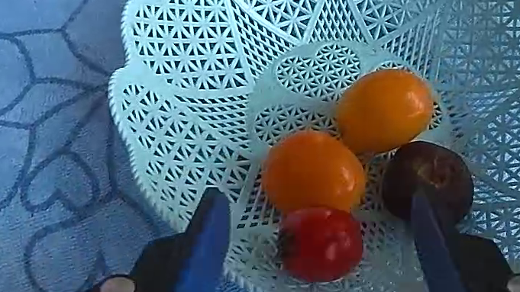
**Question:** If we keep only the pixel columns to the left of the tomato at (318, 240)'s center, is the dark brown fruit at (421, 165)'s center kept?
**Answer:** no

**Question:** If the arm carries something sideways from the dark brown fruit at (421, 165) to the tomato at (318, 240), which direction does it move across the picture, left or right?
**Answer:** left

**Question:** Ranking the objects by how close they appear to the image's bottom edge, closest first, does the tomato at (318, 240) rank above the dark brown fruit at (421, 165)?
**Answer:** yes

